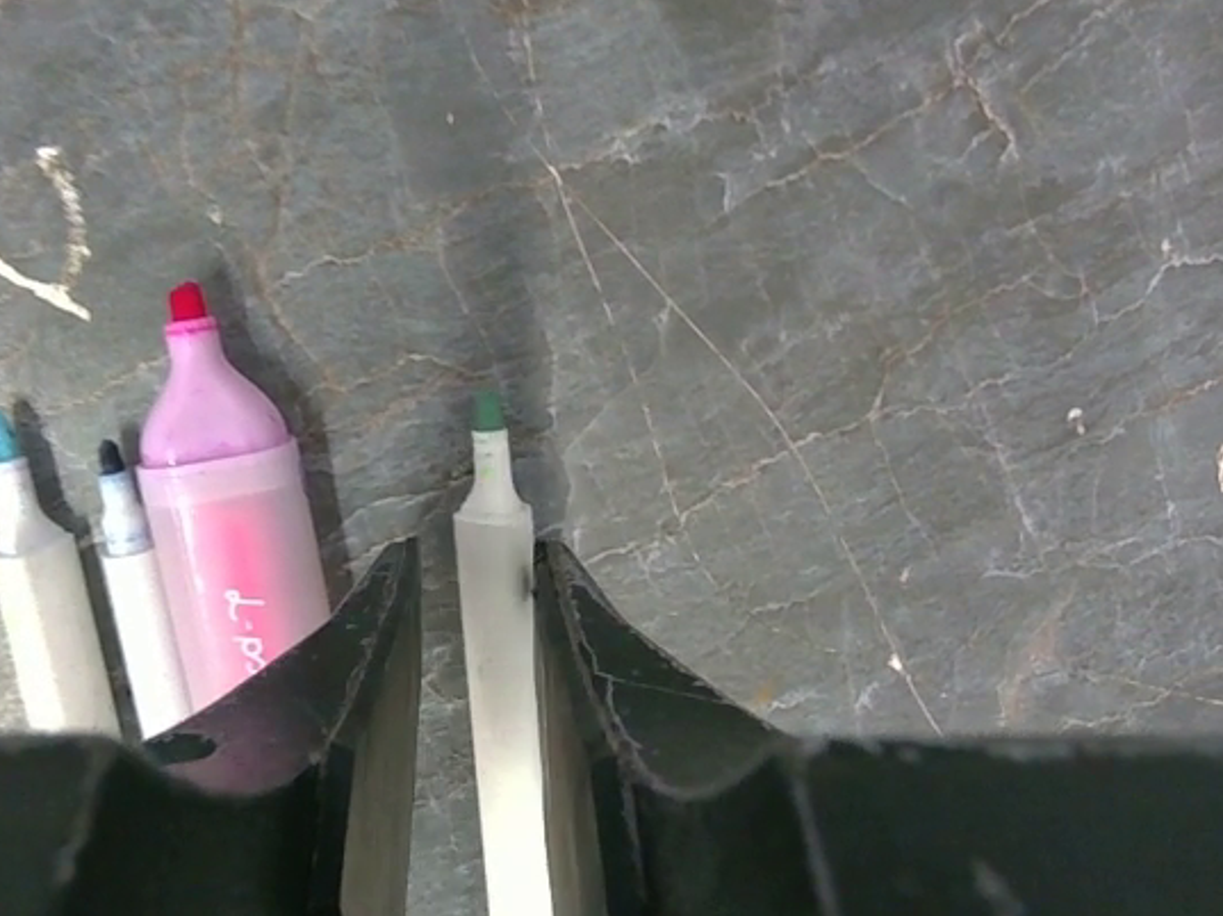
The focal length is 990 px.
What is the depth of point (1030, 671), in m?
0.180
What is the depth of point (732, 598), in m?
0.170
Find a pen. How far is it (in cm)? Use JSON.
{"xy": [35, 566], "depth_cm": 14.5}
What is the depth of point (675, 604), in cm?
16.9
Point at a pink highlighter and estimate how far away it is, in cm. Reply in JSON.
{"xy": [222, 486], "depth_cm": 14.2}
